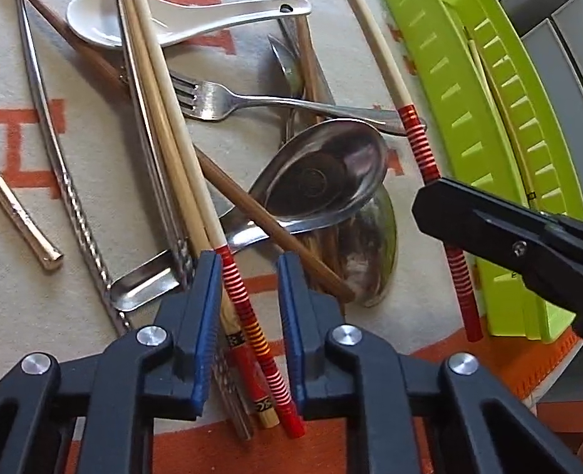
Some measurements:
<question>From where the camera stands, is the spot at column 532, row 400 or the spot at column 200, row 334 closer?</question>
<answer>the spot at column 200, row 334</answer>
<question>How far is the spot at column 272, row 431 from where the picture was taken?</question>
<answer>roughly 151 mm</answer>
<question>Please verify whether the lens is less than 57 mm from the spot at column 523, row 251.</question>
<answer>no</answer>
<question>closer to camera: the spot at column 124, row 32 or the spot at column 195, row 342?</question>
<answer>the spot at column 195, row 342</answer>
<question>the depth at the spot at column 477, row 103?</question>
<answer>roughly 203 mm</answer>
